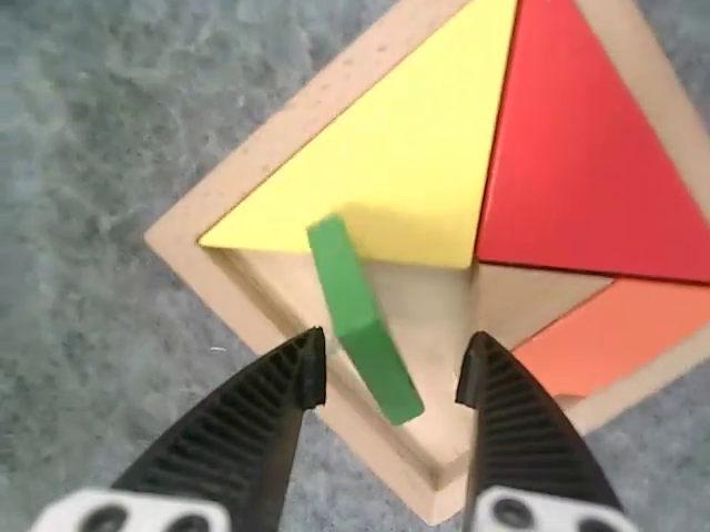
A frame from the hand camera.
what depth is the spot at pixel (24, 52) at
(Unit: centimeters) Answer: Looking through the camera, the spot at pixel (24, 52) is about 13.2 centimeters away.
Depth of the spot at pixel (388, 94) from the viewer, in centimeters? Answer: The estimated depth of the spot at pixel (388, 94) from the camera is 12.1 centimeters.
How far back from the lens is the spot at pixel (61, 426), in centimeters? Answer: The camera sees the spot at pixel (61, 426) at a depth of 16.6 centimeters.
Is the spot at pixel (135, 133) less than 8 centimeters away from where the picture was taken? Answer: no
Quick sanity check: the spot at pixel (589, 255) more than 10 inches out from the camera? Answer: no
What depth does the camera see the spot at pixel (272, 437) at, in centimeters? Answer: From the lens, the spot at pixel (272, 437) is about 9.0 centimeters away.
